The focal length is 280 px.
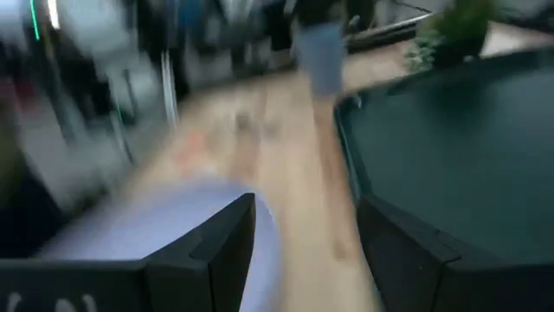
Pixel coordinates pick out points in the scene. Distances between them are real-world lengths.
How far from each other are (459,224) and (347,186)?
0.11 m

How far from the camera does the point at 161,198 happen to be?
41.8cm

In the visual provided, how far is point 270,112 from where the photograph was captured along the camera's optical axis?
0.56 meters

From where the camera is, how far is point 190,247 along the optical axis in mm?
63

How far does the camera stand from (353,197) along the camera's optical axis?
0.948 feet

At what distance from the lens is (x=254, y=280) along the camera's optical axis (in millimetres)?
246

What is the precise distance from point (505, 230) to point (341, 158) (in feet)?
0.59

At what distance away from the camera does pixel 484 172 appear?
26.0cm

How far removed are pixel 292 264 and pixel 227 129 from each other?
1.195ft

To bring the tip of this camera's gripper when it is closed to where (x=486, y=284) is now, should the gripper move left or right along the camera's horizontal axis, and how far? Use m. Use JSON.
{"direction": "right", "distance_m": 0.025}

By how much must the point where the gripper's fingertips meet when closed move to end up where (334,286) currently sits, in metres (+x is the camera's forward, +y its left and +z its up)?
(0.109, -0.033, -0.082)

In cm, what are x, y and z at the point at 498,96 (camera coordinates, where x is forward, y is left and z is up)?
(35.1, -27.8, 7.7)

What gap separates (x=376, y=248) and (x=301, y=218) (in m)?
0.20

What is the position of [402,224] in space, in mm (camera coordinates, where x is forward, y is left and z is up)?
(77, -34, -18)

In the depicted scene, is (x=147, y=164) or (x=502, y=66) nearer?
(x=502, y=66)

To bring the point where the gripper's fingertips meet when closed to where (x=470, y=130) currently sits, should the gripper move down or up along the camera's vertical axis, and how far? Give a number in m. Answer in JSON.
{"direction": "up", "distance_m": 0.049}

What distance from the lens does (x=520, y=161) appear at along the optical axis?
0.26 meters

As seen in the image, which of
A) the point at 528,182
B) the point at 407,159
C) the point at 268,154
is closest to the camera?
the point at 528,182

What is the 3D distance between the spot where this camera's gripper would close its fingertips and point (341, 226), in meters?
0.17

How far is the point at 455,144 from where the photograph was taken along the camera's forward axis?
12.01 inches

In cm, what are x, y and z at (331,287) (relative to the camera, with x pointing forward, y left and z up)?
(21.8, -4.2, -10.1)

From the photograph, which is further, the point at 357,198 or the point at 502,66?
the point at 502,66

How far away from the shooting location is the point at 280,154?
0.41m

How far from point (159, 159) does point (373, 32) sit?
571 mm

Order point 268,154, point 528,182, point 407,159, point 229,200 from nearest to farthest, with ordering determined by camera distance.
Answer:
point 528,182 → point 407,159 → point 229,200 → point 268,154

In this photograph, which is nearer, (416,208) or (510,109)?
(416,208)

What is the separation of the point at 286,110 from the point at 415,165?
296 mm
